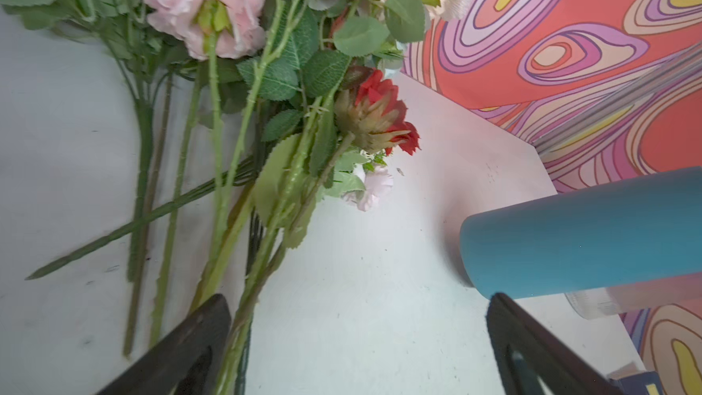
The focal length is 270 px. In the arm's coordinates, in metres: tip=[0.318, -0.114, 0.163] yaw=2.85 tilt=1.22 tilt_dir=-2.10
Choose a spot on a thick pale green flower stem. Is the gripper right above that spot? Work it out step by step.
Thick pale green flower stem: at (162, 280)
Spot straight below the gripper: (246, 351)
Error right in the image ≈ -0.064 m
Error up in the image ≈ 0.034 m
Image right, in the arm's axes = (cos(yaw), sin(yaw)) = (cos(2.85), sin(2.85)) = (-0.958, 0.287)
Image up, in the arm's axes = (-sin(yaw), cos(yaw)) = (-0.287, -0.958)
Move = error right × image right + error up × image up = -0.064 × (-0.958, 0.287) + 0.034 × (-0.287, -0.958) = (0.052, -0.051) m
New position = tip + move = (0.318, -0.114) + (0.052, -0.051) = (0.370, -0.165) m
Distance to move = √(0.052² + (-0.051)²) = 0.073 m
Lined up (within 0.02 m)? 0.073 ≥ 0.02, so no
